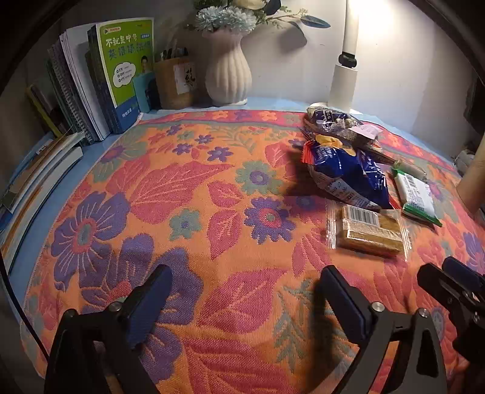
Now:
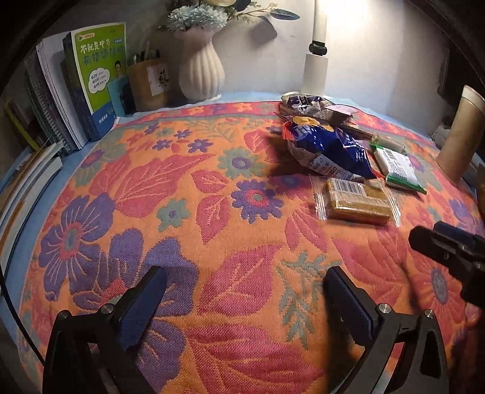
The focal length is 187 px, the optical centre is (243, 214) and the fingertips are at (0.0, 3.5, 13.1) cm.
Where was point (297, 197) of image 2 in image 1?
[310, 220]
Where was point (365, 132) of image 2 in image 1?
[388, 157]
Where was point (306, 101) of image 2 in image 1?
[332, 117]
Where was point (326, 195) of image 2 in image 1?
[339, 223]
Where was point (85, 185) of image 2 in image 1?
[103, 181]
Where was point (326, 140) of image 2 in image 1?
[347, 165]
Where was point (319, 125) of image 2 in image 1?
[341, 148]
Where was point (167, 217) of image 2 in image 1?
[179, 227]
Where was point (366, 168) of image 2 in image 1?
[384, 197]
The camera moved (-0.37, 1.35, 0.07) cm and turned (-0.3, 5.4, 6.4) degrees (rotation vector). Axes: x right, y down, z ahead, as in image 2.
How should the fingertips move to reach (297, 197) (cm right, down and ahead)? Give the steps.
In image 1: (310, 220)
Lens distortion: small
Without the rotation = (310, 220) rotated by (0.3, -5.4, -6.4) degrees = (291, 213)
Shift in y = 213 - 197 = 16 px
Pixels from centre = 213 - 214 = -1 px
Depth = (focal length × move down - pixels from centre × move ahead) / shift = (187 × 1.35 - (-1) × 0.07) / 16 = (252.45 - (-0.07)) / 16 = 252.52 / 16 = 15.8 cm
Right of the camera ≈ 4.7 cm
Down from the camera ≈ -1.5 cm
From the fingertips = (right, down, depth) - fingertips = (4.7, -1.5, 15.8) - (0.0, 3.5, 13.1) = (4.7, -5.0, 2.7) cm
Would the fingertips close on that exact spot? no
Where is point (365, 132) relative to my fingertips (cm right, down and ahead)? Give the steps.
In image 1: (388, 157)
Lens distortion: too large to triangulate
Estimated depth ≈ 16.2 cm
Right of the camera ≈ 13.7 cm
Down from the camera ≈ -9.2 cm
From the fingertips = (right, down, depth) - fingertips = (13.7, -9.2, 16.2) - (0.0, 3.5, 13.1) = (13.7, -12.7, 3.1) cm
Would the fingertips close on that exact spot? no
